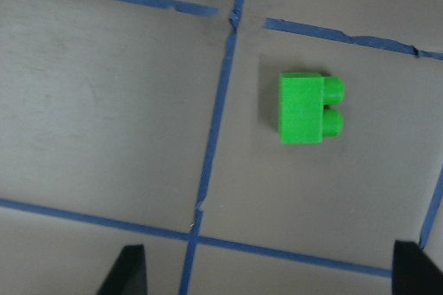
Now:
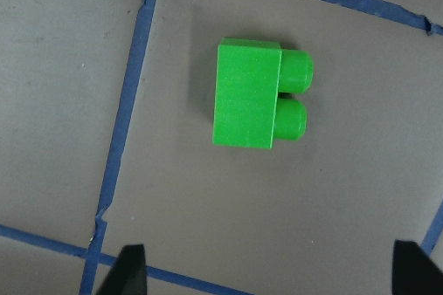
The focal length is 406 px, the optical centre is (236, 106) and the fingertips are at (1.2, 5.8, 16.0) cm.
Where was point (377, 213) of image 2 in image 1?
[396, 183]
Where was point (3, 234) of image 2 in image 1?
[126, 228]
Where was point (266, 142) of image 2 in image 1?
[318, 139]
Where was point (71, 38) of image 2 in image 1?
[176, 83]
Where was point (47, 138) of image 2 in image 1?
[159, 154]
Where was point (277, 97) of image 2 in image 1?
[323, 108]
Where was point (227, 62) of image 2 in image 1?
[288, 88]
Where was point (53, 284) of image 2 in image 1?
[163, 263]
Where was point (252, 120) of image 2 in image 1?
[306, 125]
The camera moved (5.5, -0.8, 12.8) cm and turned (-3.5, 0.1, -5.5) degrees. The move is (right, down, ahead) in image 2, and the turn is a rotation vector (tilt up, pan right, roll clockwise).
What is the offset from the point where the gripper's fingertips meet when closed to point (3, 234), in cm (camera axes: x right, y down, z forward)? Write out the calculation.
In image 1: (126, 228)
Lens distortion: small
With the camera's turn undone = (126, 228) rotated by (3.5, -0.1, 5.5) degrees = (117, 191)
Parallax in x = 117 - 3 = 114 px
Pixels from centre = 117 - 236 = -119 px
Depth = (focal length * move right - pixels from centre * move ahead) / parallax = (406 * 5.5 - (-119) * 12.8) / 114 = (2233 - (-1523.2)) / 114 = 3756.2 / 114 = 32.9 cm
Right of the camera = (x - centre x) * depth / focal length = (3 - 236) * 32.9 / 406 = -18.9 cm
Down from the camera = (y - centre y) * depth / focal length = (234 - 106) * 32.9 / 406 = 10.4 cm
Offset = (right, down, depth) - fingertips = (-18.9, 10.4, 32.9) - (1.2, 5.8, 16.0) = (-20.1, 4.6, 16.9) cm
Between the fingers? no
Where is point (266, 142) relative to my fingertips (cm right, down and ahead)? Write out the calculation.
In image 1: (318, 139)
Lens distortion: small
With the camera's turn undone = (318, 139) rotated by (3.5, -0.1, 5.5) degrees = (315, 122)
Parallax in x = 315 - 266 = 49 px
Pixels from centre = 315 - 236 = 79 px
Depth = (focal length * move right - pixels from centre * move ahead) / parallax = (406 * 5.5 - 79 * 12.8) / 49 = (2233 - 1011.2) / 49 = 1221.8 / 49 = 24.9 cm
Right of the camera = (x - centre x) * depth / focal length = (266 - 236) * 24.9 / 406 = 1.8 cm
Down from the camera = (y - centre y) * depth / focal length = (142 - 106) * 24.9 / 406 = 2.2 cm
Offset = (right, down, depth) - fingertips = (1.8, 2.2, 24.9) - (1.2, 5.8, 16.0) = (0.6, -3.6, 8.9) cm
Between the fingers? no
